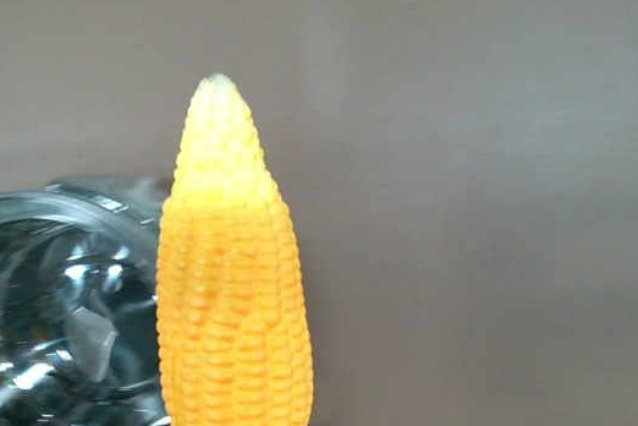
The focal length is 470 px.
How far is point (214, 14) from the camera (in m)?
0.385
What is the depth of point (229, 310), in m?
0.132
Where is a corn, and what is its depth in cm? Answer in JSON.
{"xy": [231, 315], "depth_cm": 13.2}
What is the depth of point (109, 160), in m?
0.421
